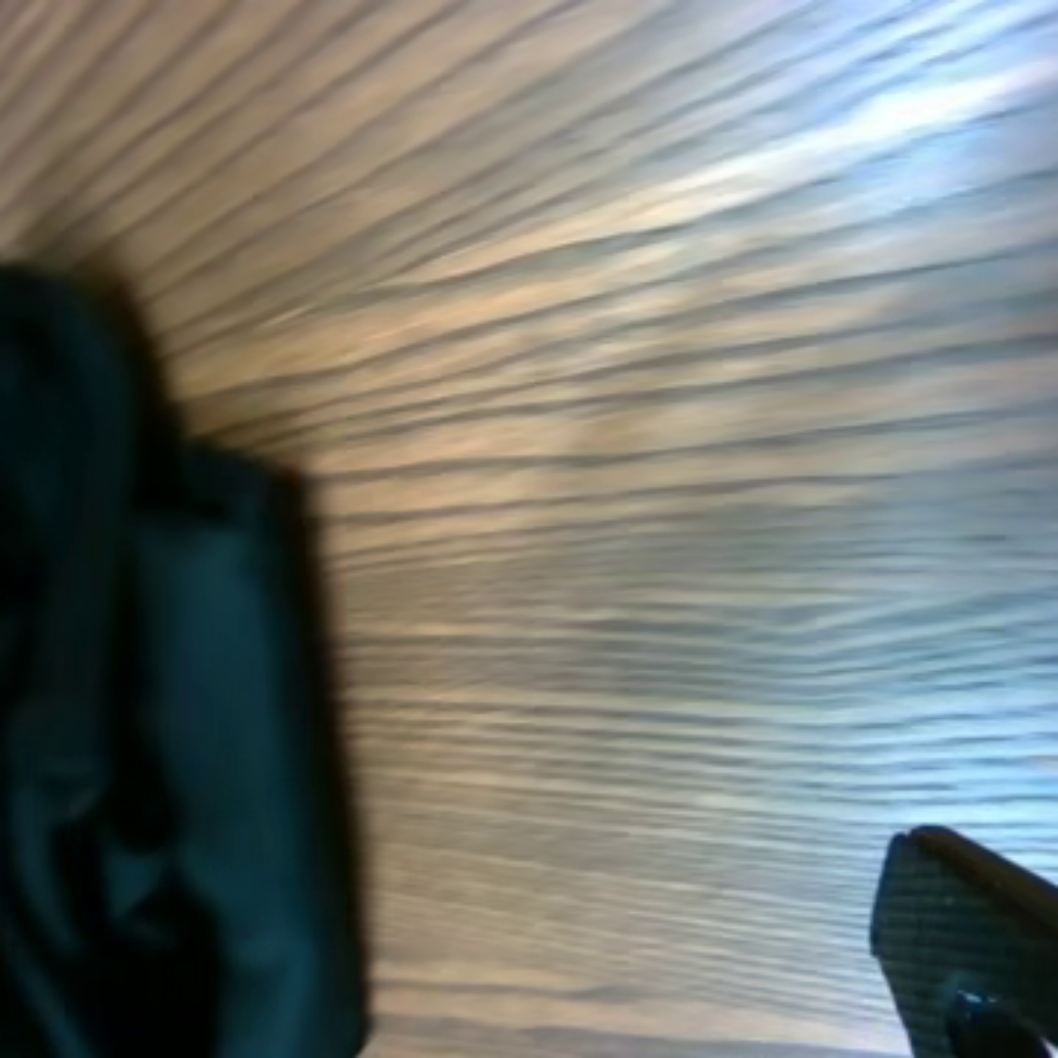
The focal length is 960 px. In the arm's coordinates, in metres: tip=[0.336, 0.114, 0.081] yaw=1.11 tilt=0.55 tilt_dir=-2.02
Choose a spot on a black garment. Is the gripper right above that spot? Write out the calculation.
Black garment: pixel (72, 706)
Where the gripper would land: (708, 541)
Offset right in the image ≈ -0.122 m
Offset up in the image ≈ -0.054 m
Image right, in the arm's axes = (cos(yaw), sin(yaw)) = (cos(1.11), sin(1.11)) = (0.445, 0.896)
Image up, in the arm's axes = (-sin(yaw), cos(yaw)) = (-0.896, 0.445)
Move = offset right · image right + offset up · image up = -0.122 · (0.445, 0.896) + (-0.054) · (-0.896, 0.445) = (-0.006, -0.133) m
Goal = tip + move = (0.336, 0.114) + (-0.006, -0.133) = (0.330, -0.019) m
Length of the move = √((-0.006)² + (-0.133)²) = 0.133 m
Lined up (within 0.02 m)? 0.133 ≥ 0.02, so no
